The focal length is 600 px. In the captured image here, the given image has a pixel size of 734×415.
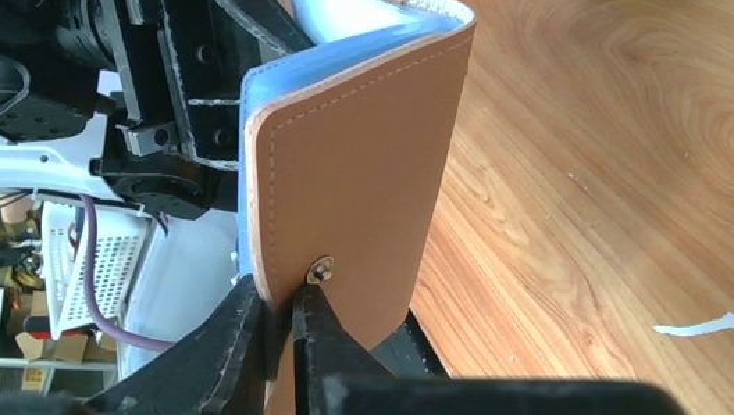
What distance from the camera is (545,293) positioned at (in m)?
0.272

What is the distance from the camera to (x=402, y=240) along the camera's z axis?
0.166 metres

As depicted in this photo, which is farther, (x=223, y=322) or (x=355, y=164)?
(x=355, y=164)

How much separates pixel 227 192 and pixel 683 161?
32.5 cm

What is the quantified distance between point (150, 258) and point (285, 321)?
79.6 cm

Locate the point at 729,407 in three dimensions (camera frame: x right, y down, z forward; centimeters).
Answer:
(11.7, 6.5, 20.5)

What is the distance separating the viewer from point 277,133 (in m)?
0.108

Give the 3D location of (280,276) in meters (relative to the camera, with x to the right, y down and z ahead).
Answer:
(-0.019, 0.015, 0.127)

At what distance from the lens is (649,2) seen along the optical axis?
25.5 cm

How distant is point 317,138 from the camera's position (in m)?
0.117

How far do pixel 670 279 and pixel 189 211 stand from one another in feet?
1.098

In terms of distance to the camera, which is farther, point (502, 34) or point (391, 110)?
point (502, 34)

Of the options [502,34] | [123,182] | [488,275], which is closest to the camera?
[488,275]

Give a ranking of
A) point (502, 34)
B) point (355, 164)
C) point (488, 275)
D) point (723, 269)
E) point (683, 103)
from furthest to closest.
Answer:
point (502, 34) → point (488, 275) → point (683, 103) → point (723, 269) → point (355, 164)

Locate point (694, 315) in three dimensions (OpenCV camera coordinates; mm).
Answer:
(113, 38, 219)

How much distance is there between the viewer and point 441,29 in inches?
5.62

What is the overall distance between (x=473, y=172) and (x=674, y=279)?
0.120 metres

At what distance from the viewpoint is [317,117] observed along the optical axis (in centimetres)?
11.5

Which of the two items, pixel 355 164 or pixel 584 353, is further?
pixel 584 353

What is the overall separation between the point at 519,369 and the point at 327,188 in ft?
0.604

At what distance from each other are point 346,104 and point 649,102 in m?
0.173

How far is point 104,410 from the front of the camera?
7.0cm

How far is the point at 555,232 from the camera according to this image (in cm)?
27.4
